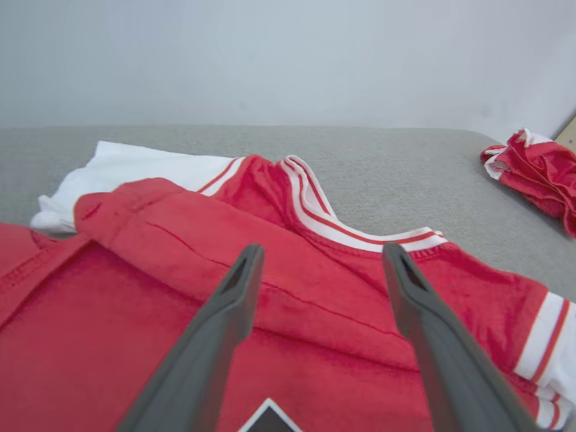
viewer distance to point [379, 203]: 279 millimetres
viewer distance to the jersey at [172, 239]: 172 millimetres
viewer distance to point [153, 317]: 168 millimetres
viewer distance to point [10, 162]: 255 millimetres
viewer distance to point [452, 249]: 193 millimetres
